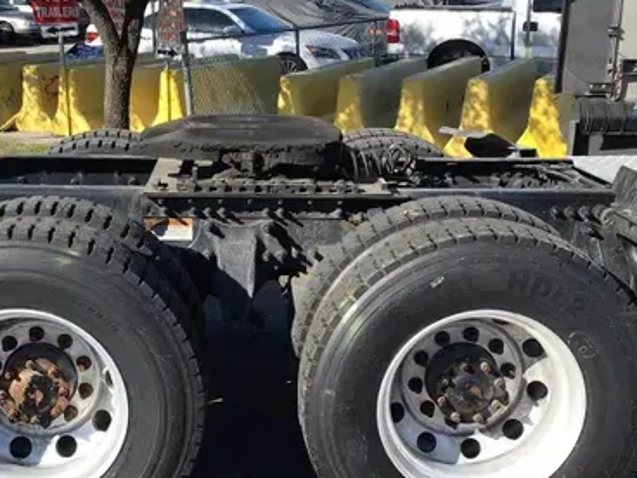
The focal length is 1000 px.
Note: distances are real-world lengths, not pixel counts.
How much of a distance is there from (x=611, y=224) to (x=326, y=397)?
146cm

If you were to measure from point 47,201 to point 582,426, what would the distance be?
2135 millimetres

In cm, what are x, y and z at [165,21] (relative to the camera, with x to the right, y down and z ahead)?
(-149, -211, 979)

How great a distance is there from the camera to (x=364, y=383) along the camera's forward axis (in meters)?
3.51

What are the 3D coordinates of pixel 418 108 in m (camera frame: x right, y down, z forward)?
(1.09, -1.43, 11.21)

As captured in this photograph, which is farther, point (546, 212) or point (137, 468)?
point (546, 212)

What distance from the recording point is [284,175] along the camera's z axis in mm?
4441

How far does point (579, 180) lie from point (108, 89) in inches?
286

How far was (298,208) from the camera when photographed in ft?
13.1

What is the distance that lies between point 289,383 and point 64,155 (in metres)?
1.68

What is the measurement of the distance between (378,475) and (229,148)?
1.53 meters

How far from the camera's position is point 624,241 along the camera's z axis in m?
4.14

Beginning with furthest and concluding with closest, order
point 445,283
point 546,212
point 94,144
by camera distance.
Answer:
1. point 94,144
2. point 546,212
3. point 445,283

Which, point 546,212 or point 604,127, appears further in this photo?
point 604,127

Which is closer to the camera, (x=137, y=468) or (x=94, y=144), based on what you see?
(x=137, y=468)

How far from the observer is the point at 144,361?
11.4ft

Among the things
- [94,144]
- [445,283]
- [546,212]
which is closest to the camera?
[445,283]

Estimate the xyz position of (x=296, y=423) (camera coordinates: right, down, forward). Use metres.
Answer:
(-0.10, 0.90, 4.81)

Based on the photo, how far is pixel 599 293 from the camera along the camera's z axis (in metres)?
3.59

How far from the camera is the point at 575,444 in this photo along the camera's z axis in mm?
3634

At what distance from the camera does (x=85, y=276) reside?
11.2 feet

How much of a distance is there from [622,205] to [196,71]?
29.8ft

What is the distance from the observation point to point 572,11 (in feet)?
28.3
